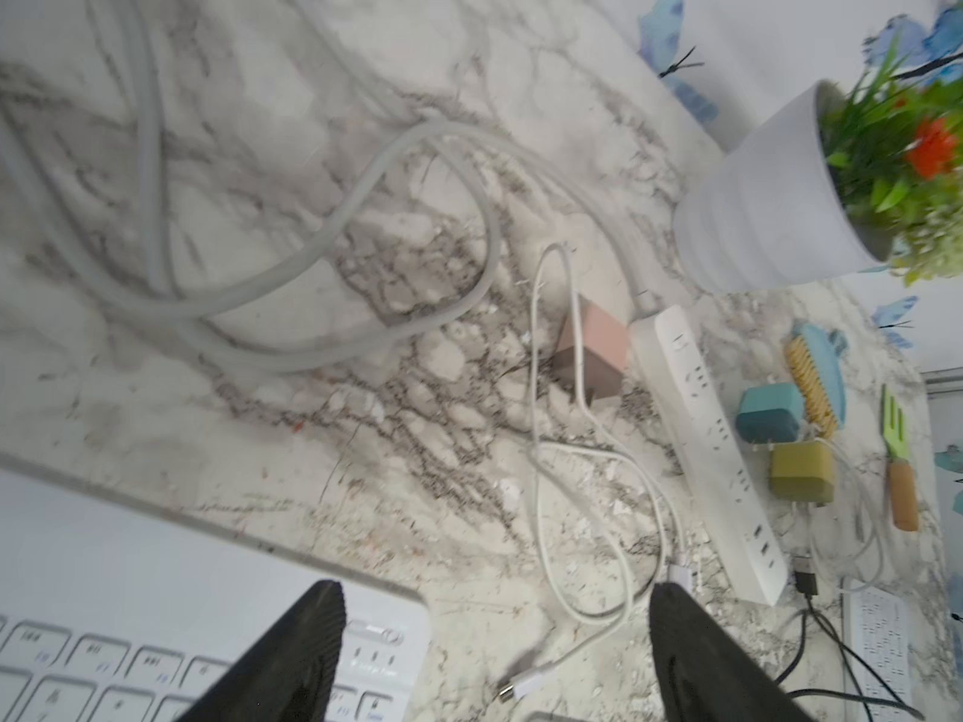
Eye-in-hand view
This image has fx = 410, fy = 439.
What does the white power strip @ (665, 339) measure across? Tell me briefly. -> Probably around 1.7 inches.
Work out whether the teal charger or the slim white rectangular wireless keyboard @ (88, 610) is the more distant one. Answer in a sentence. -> The teal charger is farther.
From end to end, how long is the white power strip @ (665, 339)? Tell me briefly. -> Around 8.5 inches long.
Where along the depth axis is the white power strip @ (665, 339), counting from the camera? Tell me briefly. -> 11.2 inches, roughly.
